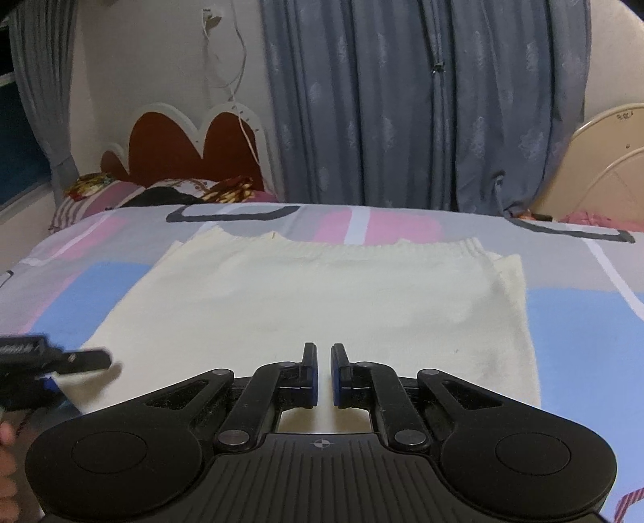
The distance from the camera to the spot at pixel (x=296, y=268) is 30.0 centimeters.
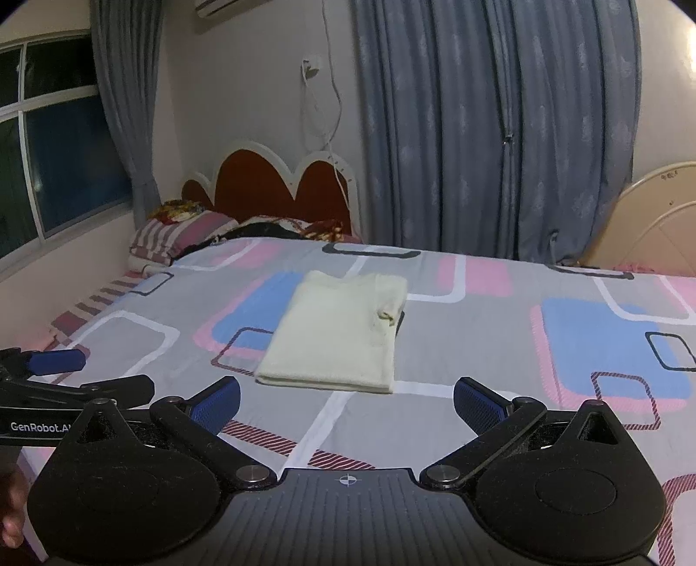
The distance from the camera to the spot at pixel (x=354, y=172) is 160.1 centimeters.
